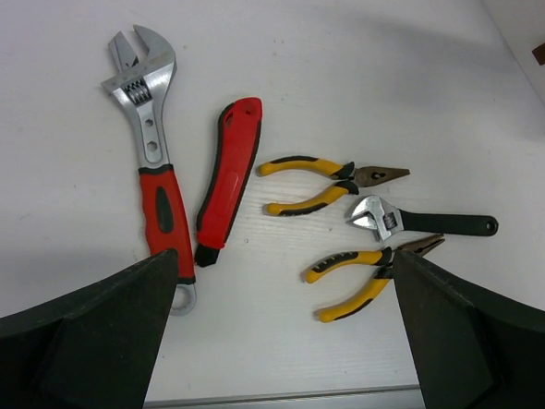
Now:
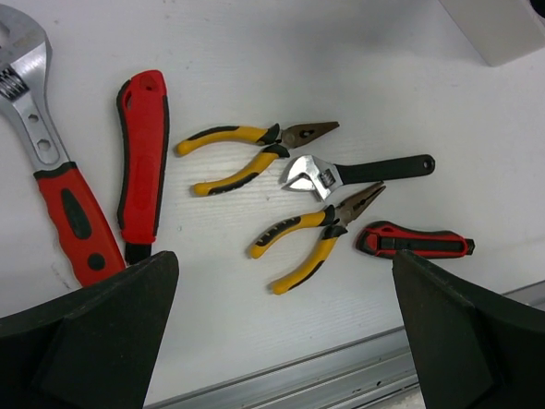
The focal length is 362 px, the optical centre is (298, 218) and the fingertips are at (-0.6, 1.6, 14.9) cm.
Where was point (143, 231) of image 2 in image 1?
[215, 236]
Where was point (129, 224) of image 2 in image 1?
[205, 228]
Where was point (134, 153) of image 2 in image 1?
[223, 166]
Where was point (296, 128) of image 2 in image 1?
[369, 169]
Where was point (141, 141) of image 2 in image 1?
[231, 156]
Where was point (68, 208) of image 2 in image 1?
[159, 203]
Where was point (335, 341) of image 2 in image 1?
[369, 382]
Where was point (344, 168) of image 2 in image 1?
[407, 214]
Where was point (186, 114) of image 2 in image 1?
[274, 139]
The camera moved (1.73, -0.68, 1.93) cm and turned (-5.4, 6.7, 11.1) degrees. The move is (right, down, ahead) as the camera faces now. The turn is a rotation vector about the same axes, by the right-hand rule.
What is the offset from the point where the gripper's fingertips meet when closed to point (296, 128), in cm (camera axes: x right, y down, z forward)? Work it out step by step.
Match in image 1: (369, 169)
Lens distortion: small
Corrected for the turn = (369, 169) rotated by (5.4, -6.7, -11.1) degrees = (313, 126)
Parallax in x = 313 - 296 = 17 px
Pixels from centre = 313 - 298 = 15 px
Depth = (focal length * move right - pixels from centre * move ahead) / parallax = (362 * 1.73 - 15 * 1.93) / 17 = (626.26 - 28.95) / 17 = 597.31 / 17 = 35.1 cm
Right of the camera = (x - centre x) * depth / focal length = (296 - 298) * 35.1 / 362 = -0.2 cm
Down from the camera = (y - centre y) * depth / focal length = (128 - 218) * 35.1 / 362 = -8.7 cm
Offset = (right, down, depth) - fingertips = (-0.2, -8.7, 35.1) - (-0.6, 1.6, 14.9) = (0.4, -10.3, 20.2) cm
If I closed now, would that point be between the fingertips? no
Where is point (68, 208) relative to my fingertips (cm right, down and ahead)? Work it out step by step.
Match in image 1: (159, 203)
Lens distortion: small
Corrected for the turn = (159, 203) rotated by (5.4, -6.7, -11.1) degrees = (104, 200)
Parallax in x = 104 - 68 = 36 px
Pixels from centre = 104 - 298 = -194 px
Depth = (focal length * move right - pixels from centre * move ahead) / parallax = (362 * 1.73 - (-194) * 1.93) / 36 = (626.26 - (-374.42)) / 36 = 1000.68 / 36 = 27.8 cm
Right of the camera = (x - centre x) * depth / focal length = (68 - 298) * 27.8 / 362 = -17.7 cm
Down from the camera = (y - centre y) * depth / focal length = (208 - 218) * 27.8 / 362 = -0.8 cm
Offset = (right, down, depth) - fingertips = (-17.7, -0.8, 27.8) - (-0.6, 1.6, 14.9) = (-17.1, -2.4, 12.9) cm
If I closed now, would that point be between the fingertips? no
